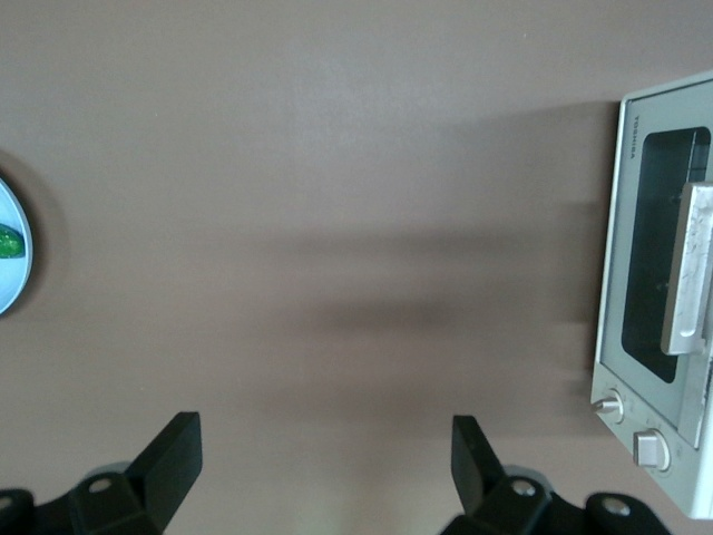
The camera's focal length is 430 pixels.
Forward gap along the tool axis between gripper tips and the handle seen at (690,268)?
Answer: Approximately 6.8 in.
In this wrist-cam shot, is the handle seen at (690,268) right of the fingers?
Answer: Yes.
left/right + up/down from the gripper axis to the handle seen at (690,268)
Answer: Right 10.1 in, up 1.3 in.
